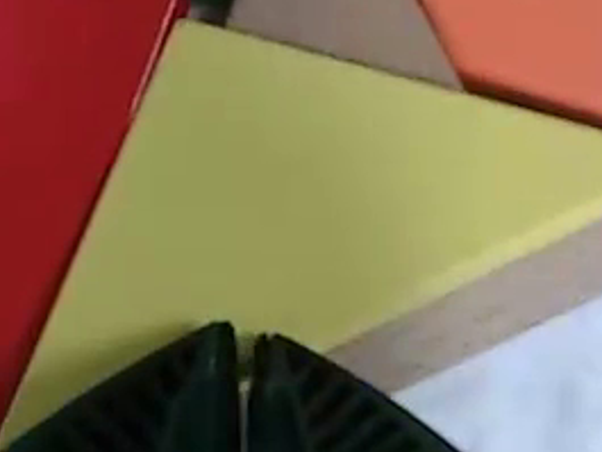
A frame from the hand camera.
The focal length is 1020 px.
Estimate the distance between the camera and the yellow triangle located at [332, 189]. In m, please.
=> 0.14
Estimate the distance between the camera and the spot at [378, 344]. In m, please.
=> 0.14
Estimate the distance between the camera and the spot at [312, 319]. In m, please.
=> 0.14
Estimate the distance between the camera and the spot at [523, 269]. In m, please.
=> 0.14
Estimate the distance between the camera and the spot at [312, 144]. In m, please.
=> 0.14
